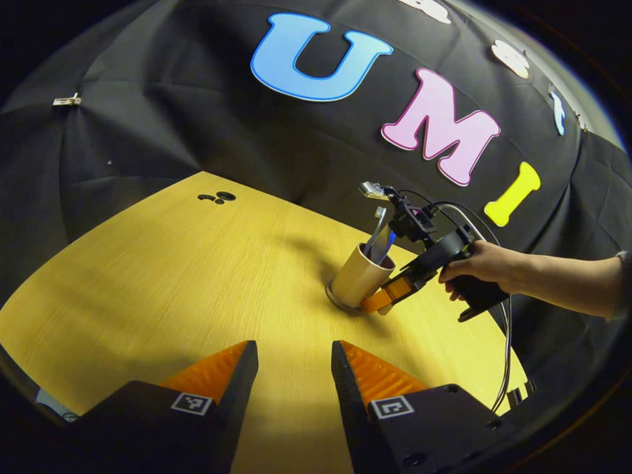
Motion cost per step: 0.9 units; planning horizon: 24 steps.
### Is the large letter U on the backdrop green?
No, it is blue.

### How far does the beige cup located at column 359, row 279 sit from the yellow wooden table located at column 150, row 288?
31.8 centimeters.

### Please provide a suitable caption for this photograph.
A person uses a hand-held gripper beside a cup on a wooden table, in front of a black backdrop with colourful letters.

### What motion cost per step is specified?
The specified motion cost is 0.9 units per step.

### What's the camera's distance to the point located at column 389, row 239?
37.9 centimeters.

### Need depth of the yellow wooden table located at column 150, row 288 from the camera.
23.9 centimeters.

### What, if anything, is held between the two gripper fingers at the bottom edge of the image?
The gripper at the bottom edge is not holding anything.

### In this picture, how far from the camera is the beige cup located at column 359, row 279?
36.7 centimeters.

